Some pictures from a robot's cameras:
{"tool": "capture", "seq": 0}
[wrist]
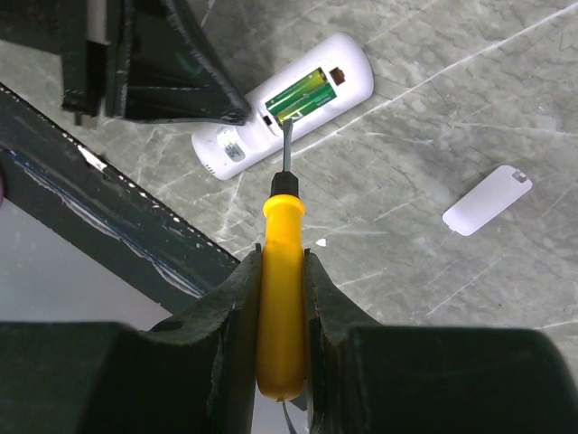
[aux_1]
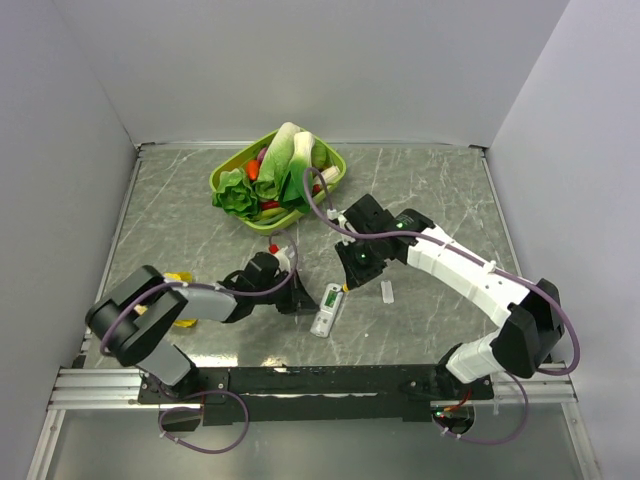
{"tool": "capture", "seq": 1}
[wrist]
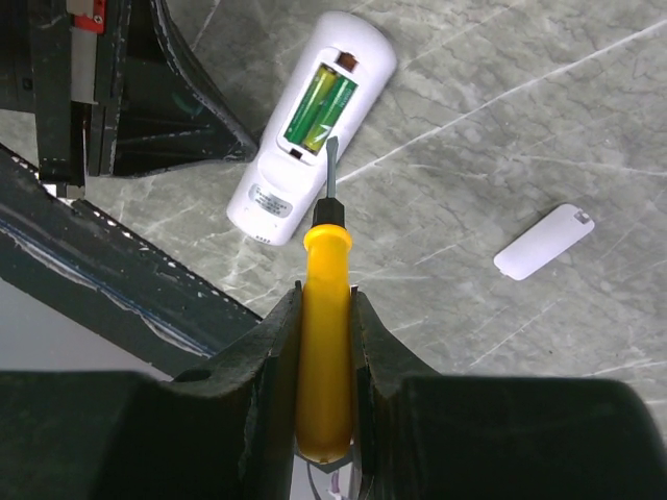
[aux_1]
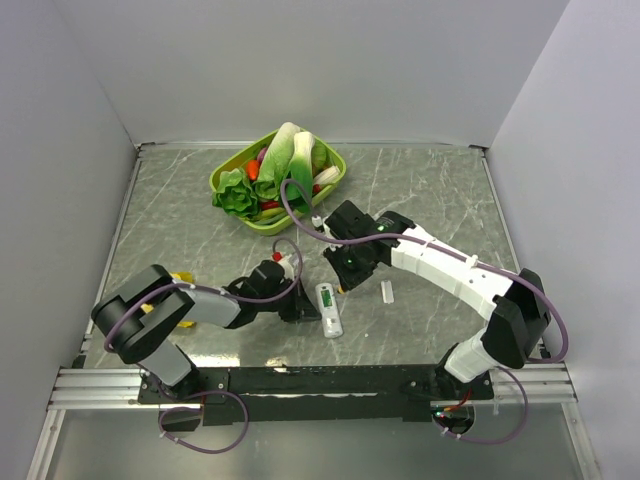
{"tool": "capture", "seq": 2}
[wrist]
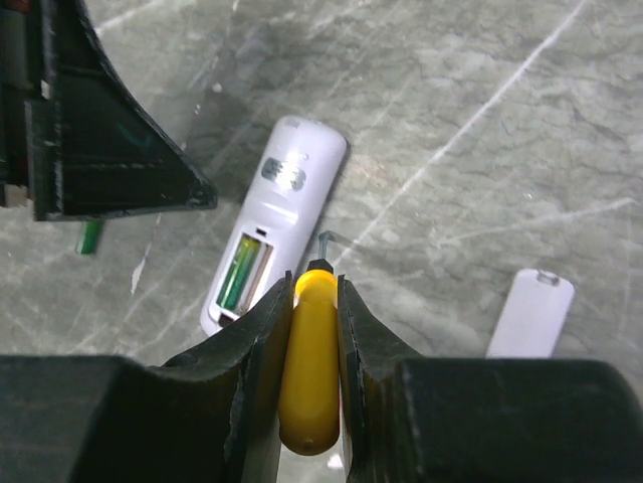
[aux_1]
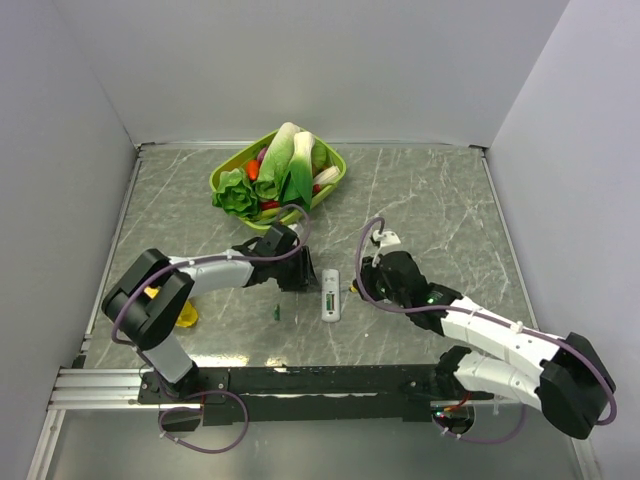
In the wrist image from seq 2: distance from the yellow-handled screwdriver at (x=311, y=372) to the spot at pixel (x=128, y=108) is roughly 15 cm
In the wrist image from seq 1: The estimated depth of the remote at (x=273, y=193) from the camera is 24 cm.
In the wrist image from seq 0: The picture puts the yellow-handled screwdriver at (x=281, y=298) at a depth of 11 cm.
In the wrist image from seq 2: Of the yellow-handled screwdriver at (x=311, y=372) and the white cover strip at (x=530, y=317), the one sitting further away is the white cover strip.
